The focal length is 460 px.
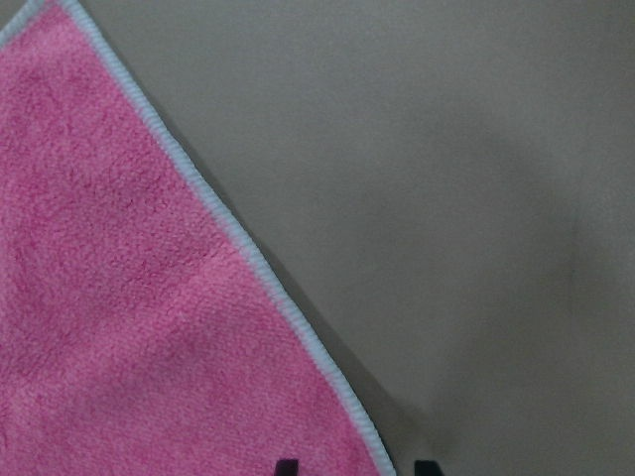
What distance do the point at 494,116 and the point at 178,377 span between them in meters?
0.149

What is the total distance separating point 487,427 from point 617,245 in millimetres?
74

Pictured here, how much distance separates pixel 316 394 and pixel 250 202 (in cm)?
7.4

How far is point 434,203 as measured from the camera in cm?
15.8

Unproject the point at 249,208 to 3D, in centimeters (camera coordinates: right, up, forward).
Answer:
(-2.5, 1.0, 17.0)

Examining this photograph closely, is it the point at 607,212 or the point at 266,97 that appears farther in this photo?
the point at 266,97

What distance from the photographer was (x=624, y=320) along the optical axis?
0.147m

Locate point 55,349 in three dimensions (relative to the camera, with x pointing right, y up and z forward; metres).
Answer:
(-0.106, -0.046, 0.184)

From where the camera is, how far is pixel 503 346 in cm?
15.4

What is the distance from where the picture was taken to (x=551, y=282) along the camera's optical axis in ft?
0.496

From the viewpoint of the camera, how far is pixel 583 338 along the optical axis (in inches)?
5.89

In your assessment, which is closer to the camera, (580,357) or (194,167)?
(580,357)

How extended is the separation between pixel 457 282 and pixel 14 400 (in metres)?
0.183

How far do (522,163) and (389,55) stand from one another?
0.192ft

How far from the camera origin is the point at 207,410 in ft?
0.569

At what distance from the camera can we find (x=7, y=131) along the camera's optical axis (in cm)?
18.9

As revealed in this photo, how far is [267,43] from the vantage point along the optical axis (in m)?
0.168

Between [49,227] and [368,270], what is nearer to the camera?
[368,270]

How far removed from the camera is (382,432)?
0.534 ft

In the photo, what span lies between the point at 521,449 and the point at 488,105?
0.383 feet

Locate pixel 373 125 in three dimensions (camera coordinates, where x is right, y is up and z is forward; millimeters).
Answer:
(20, 39, 161)
